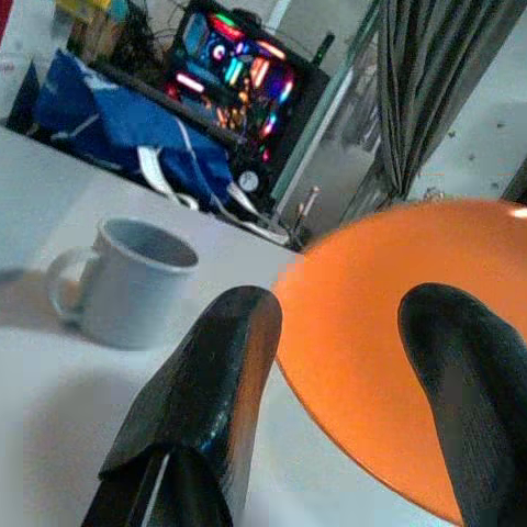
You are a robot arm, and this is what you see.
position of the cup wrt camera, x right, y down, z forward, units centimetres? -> (-12.4, 0.3, 33.1)
